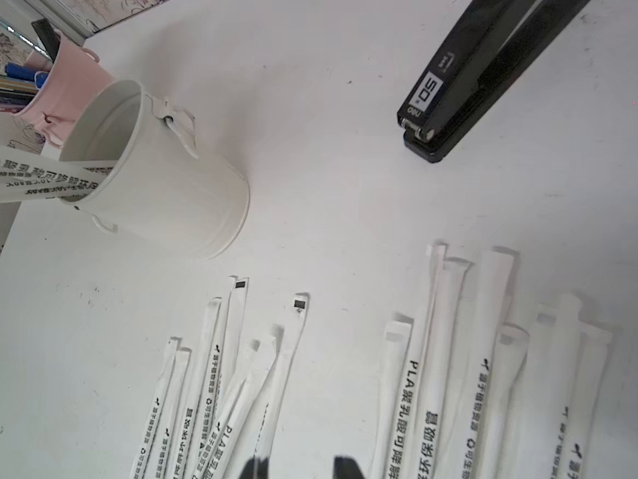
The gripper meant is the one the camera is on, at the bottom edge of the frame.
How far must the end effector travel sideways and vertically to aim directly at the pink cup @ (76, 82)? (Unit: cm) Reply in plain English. For a straight-on approach to the pink cup @ (76, 82), shift the end effector 22.0 cm left and 7.8 cm up.
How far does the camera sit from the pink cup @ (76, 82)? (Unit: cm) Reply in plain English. The distance between the lens and the pink cup @ (76, 82) is 36.7 cm.
